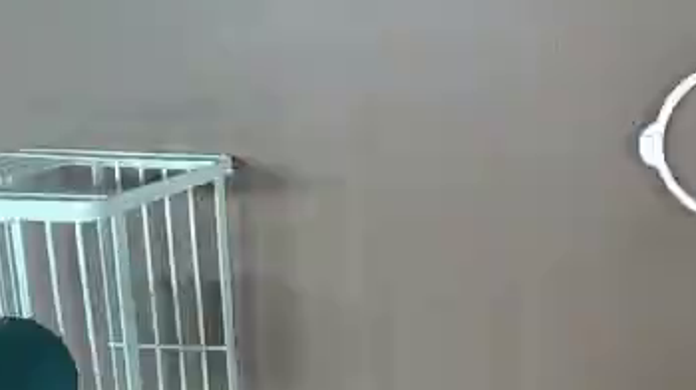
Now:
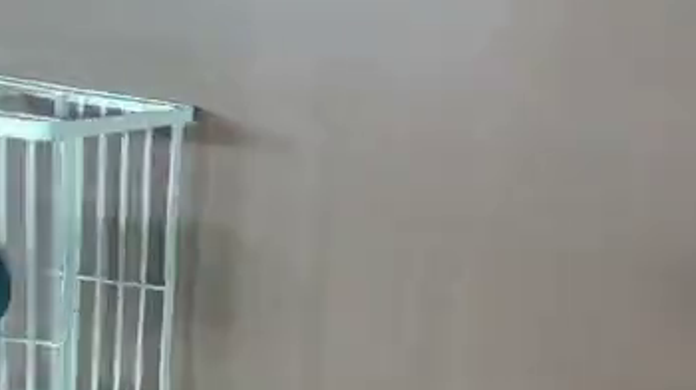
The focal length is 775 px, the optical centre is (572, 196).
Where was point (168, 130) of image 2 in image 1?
[210, 186]
